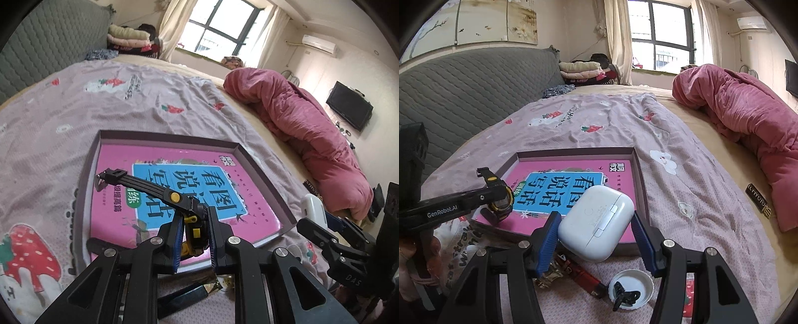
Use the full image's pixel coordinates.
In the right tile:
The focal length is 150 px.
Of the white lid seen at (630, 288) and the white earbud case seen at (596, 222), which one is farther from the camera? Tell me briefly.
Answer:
The white lid is deeper.
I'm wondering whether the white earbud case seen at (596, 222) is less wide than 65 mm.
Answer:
Yes.
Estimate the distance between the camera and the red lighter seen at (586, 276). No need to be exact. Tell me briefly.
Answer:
Roughly 149 mm from the viewpoint.
